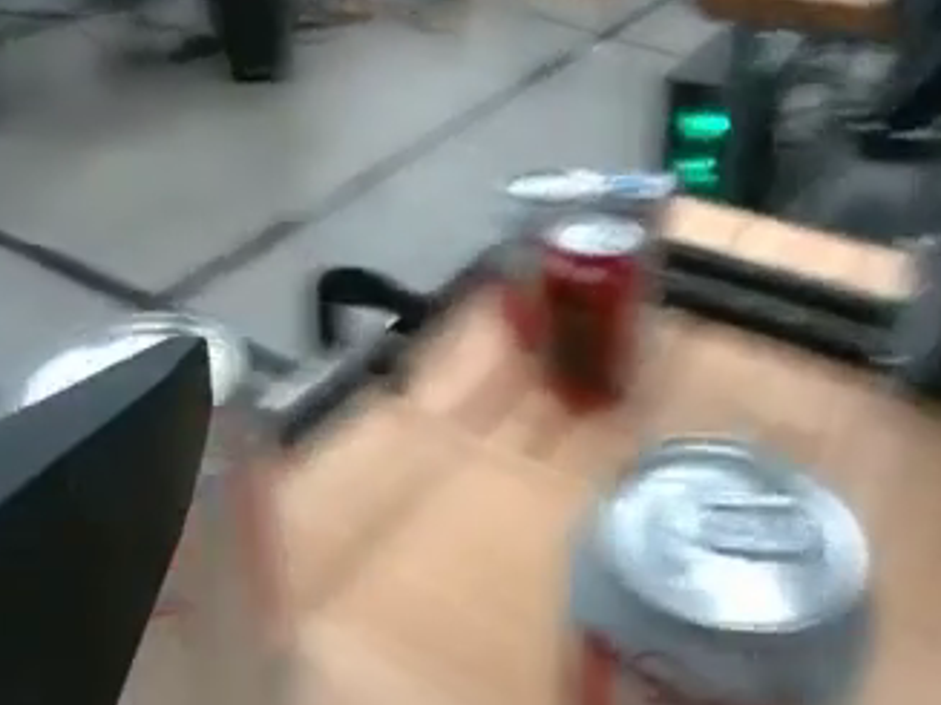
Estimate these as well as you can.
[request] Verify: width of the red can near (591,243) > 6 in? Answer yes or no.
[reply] No
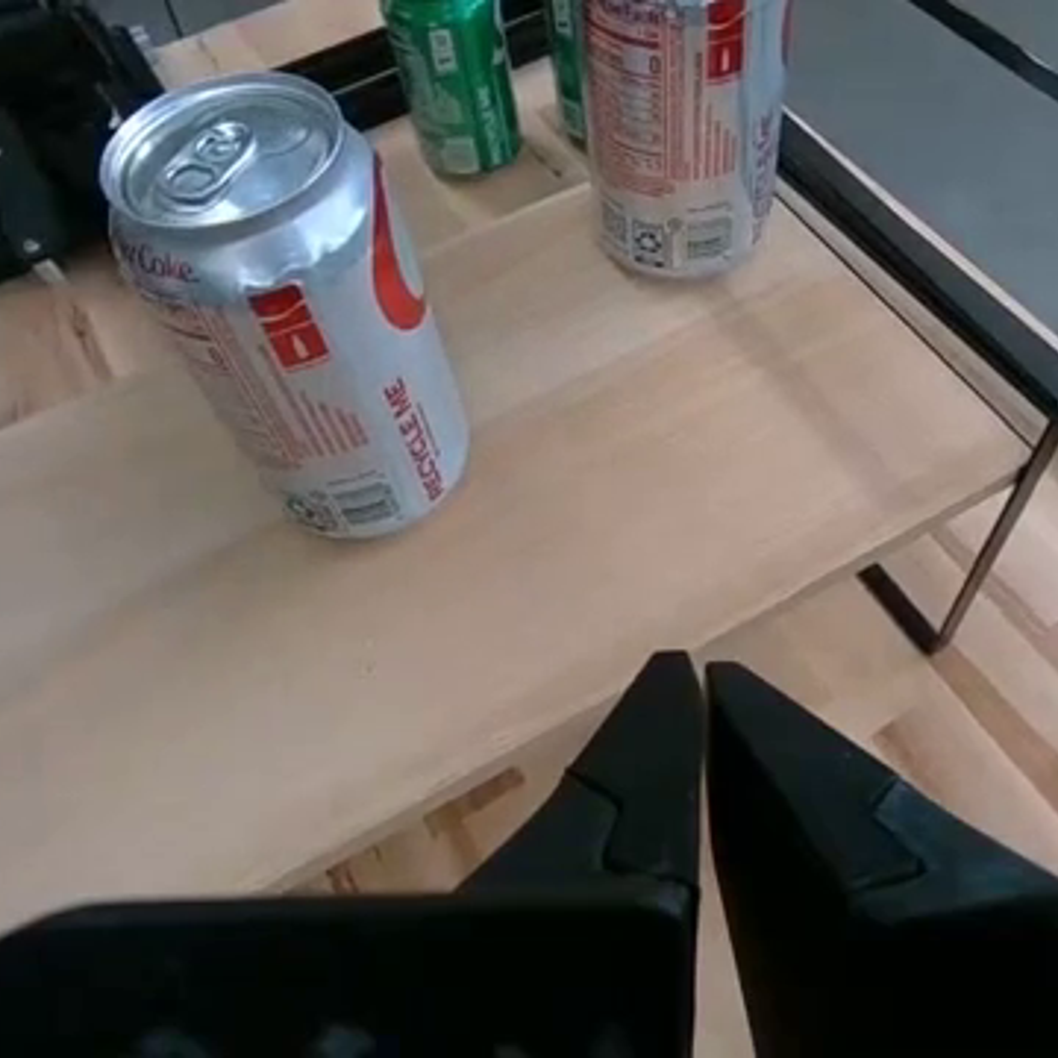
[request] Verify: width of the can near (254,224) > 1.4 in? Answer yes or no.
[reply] Yes
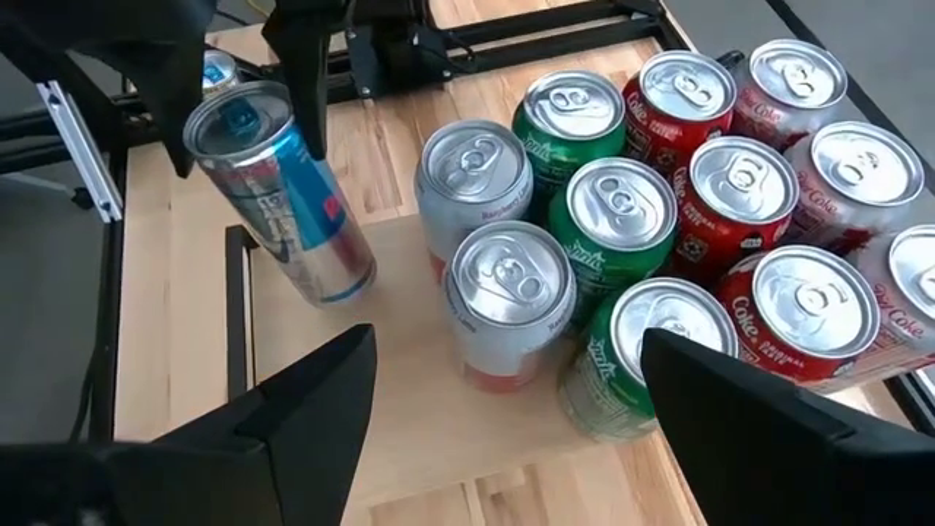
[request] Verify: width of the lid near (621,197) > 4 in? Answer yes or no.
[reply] No
